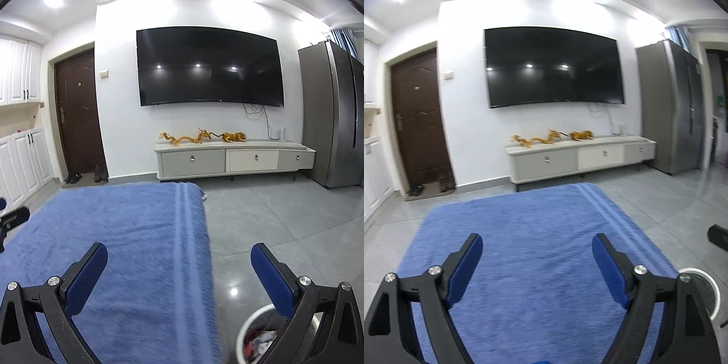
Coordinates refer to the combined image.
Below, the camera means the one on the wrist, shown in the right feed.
Q1. If I'm looking through this camera, how far away is the surface at <487, 91>?
A1. approx. 4.5 feet

Q2. What's the as-the-crow-flies distance from the surface at <483, 327> to the surface at <530, 64>?
A2. approx. 6.0 feet

Q3. Looking from the camera, how much further away is the surface at <647, 85> than the blue towel at <529, 238>?
A3. approx. 4.5 feet

